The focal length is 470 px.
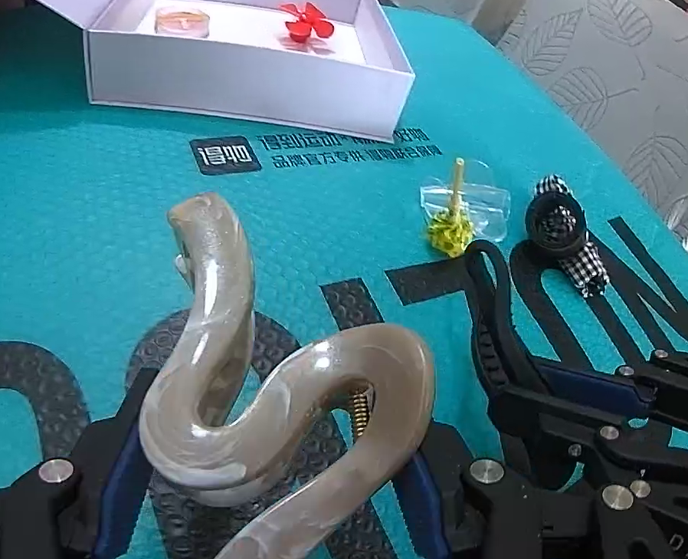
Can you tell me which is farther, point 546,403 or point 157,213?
point 157,213

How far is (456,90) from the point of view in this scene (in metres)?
0.430

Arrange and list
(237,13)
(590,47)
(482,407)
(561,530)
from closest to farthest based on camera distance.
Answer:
1. (561,530)
2. (482,407)
3. (237,13)
4. (590,47)

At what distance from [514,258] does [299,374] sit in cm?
23.6

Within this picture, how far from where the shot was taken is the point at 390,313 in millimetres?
239

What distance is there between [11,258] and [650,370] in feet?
0.973

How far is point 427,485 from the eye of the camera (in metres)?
0.081

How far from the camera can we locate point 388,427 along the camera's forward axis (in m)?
0.091

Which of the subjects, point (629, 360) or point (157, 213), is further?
point (629, 360)

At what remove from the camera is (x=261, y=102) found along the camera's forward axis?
299 mm

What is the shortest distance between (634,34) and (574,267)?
47.3 centimetres

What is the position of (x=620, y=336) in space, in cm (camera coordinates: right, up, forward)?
(19.3, -4.0, 28.4)

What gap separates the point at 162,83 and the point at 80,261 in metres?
0.143

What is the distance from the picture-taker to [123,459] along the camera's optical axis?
0.078 meters

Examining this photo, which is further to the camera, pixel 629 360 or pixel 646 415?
pixel 629 360

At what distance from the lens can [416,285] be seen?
0.841 feet

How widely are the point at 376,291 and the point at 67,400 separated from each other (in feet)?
0.518

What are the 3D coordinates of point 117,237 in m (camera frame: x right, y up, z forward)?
(-0.114, 0.021, 0.218)

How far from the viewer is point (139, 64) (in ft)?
0.859

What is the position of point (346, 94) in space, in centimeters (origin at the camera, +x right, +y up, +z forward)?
(0.5, 12.4, 30.2)

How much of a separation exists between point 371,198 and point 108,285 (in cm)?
16.5

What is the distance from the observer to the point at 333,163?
0.992 ft

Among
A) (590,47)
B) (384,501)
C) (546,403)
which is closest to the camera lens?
(546,403)
